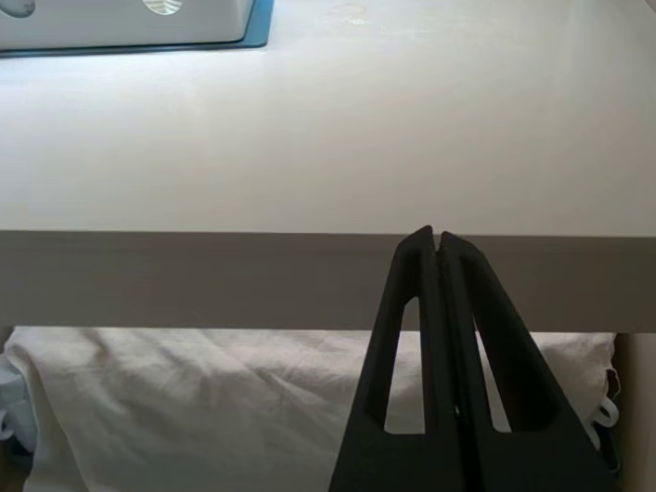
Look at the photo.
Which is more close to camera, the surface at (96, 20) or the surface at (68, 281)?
surface at (68, 281)
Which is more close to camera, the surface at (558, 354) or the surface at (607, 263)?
surface at (607, 263)
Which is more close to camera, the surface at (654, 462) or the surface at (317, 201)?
surface at (317, 201)
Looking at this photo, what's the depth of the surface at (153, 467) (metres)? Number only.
0.775
